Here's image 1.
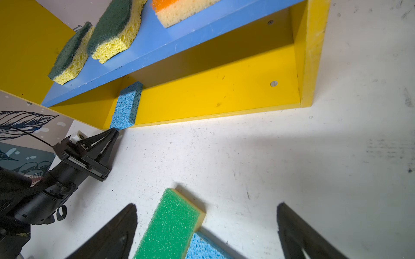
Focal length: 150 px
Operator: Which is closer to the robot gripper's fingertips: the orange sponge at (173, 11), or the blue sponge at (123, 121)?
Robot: the orange sponge
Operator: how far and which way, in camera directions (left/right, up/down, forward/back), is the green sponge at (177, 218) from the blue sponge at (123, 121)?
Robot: 0.162 metres right, 0.130 metres down, 0.153 metres back
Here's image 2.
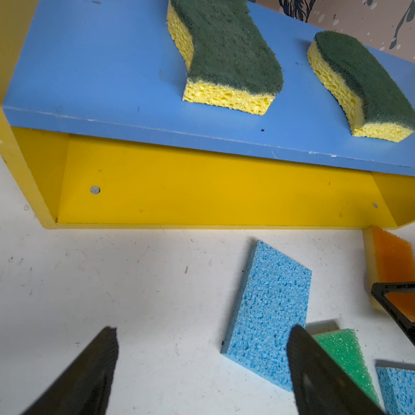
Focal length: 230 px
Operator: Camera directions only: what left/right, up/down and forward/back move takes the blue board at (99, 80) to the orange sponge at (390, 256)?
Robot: 0.332 metres right, 0.141 metres down, 0.198 metres forward
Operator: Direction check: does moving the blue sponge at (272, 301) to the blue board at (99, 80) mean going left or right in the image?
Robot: left
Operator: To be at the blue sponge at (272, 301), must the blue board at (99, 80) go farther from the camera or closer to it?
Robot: farther
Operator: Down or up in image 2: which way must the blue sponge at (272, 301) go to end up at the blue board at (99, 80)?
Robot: up
